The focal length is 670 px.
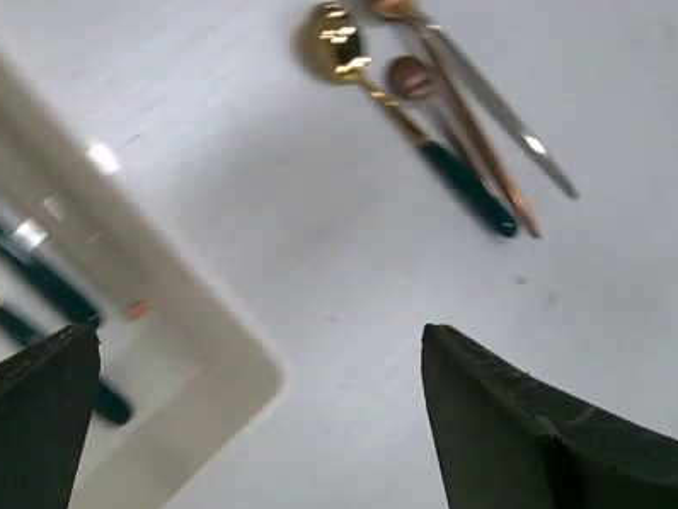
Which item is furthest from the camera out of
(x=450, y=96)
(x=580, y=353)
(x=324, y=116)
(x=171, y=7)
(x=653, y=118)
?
(x=653, y=118)

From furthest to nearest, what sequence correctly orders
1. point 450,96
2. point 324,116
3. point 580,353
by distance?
point 580,353
point 450,96
point 324,116

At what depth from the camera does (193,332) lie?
343mm

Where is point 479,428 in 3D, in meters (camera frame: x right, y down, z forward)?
(0.022, 0.028, 0.107)

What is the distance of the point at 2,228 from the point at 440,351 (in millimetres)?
251

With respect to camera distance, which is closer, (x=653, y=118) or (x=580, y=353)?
(x=580, y=353)

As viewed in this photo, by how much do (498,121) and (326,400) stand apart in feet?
0.68

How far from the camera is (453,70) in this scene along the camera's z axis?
423 millimetres

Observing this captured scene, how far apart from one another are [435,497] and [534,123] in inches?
9.65

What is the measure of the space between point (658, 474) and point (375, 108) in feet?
1.15

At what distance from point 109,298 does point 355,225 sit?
0.477 feet

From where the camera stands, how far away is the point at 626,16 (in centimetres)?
48.1

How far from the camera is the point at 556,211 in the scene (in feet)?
1.47

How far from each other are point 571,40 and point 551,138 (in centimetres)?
7.1

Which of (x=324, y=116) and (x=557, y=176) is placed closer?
(x=324, y=116)

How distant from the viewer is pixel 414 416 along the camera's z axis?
15.79 inches

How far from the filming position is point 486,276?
425mm

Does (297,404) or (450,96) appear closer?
(297,404)

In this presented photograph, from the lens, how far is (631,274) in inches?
18.53

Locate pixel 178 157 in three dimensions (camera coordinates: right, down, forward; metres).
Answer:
(-0.087, -0.052, 0.354)

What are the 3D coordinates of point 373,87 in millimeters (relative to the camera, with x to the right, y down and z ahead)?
(20, -98, 398)

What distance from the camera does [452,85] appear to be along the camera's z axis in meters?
0.42

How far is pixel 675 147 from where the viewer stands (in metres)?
0.49
